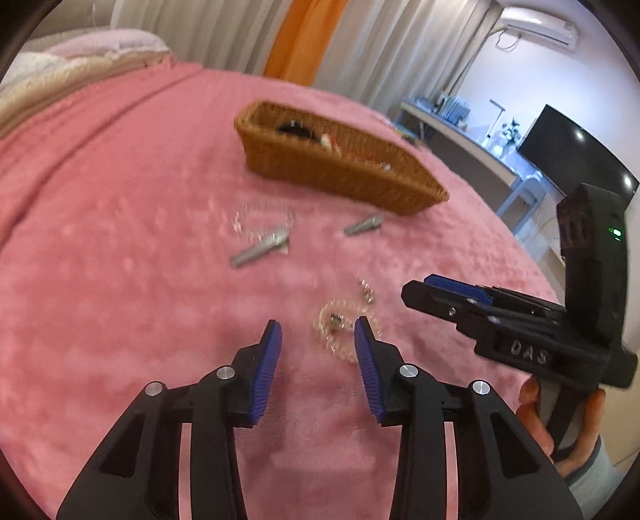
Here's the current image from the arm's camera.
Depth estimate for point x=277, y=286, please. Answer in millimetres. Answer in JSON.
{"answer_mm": 176}

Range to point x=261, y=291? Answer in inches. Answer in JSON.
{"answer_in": 6.6}

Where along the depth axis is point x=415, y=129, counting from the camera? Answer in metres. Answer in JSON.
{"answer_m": 2.118}

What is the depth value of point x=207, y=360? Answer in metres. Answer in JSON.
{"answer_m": 0.120}

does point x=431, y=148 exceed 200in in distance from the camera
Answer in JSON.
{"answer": false}

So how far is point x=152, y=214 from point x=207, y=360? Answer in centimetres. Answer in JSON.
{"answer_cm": 13.9}

